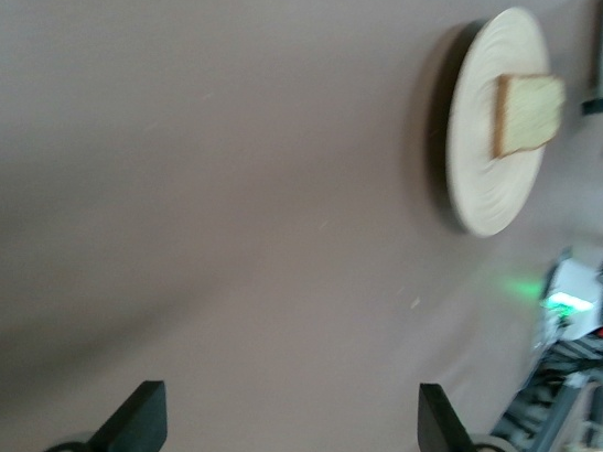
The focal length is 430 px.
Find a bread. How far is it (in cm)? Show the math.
Position in the image: (529, 113)
Opposite edges: (528, 75), (528, 150)
Size in pixels = 150 - 75 = 75 px
Real size ≈ 10.6 cm
Distance from the camera = focal length · real size / size in pixels = 430 · 10.6 / 75 = 60.8 cm
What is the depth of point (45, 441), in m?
0.269
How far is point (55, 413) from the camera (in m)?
0.270
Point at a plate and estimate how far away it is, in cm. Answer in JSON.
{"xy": [484, 183], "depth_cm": 60.8}
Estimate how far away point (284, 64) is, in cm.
34.8
